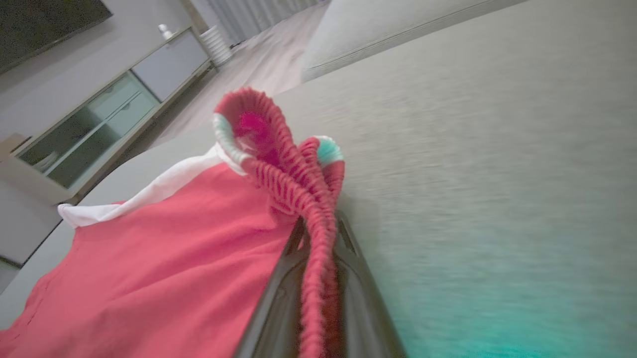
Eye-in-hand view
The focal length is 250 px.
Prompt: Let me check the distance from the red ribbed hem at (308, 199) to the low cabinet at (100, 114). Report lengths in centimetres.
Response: Estimated: 223.1cm.

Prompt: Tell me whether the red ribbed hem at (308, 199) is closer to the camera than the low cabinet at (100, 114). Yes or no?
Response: Yes.

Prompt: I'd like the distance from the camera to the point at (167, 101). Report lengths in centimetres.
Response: It's 209.3cm away.

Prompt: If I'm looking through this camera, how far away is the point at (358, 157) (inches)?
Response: That's 5.7in.

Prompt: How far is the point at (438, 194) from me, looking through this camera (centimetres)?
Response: Looks like 10.7cm.

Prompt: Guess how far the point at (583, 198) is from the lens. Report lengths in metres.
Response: Maybe 0.082m.

